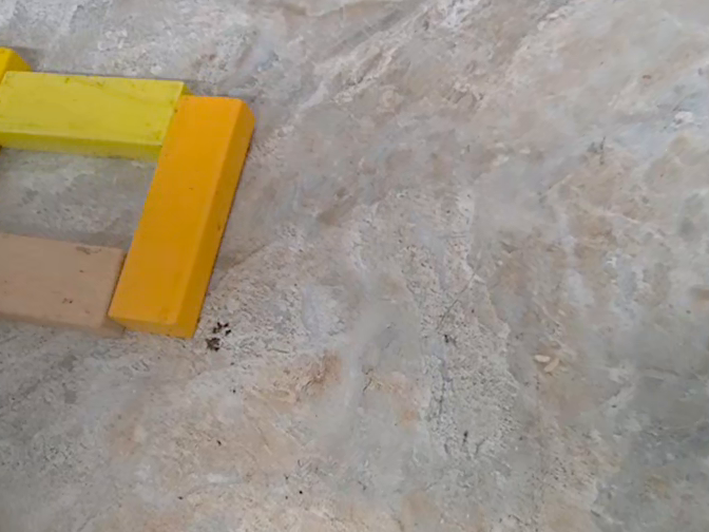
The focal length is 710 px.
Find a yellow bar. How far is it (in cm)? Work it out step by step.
Location: (100, 116)
Opposite edges: (79, 153), (86, 76)
Apparent span = √((86 - 79)² + (153 - 76)²) = 77 px
True span ≈ 3.3 cm
Distance from the camera = focal length · true span / apparent span = 710 · 3.3 / 77 = 30.4 cm
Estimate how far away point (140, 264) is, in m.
0.273
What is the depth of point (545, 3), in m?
0.299
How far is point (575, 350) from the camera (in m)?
0.246
